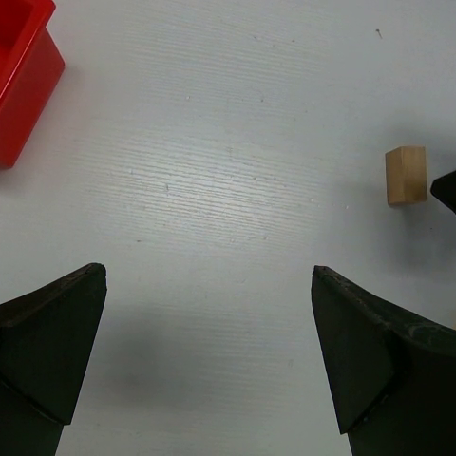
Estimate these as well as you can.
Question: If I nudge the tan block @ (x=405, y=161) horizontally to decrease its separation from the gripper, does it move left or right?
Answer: left

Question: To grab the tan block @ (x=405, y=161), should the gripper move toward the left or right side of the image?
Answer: right

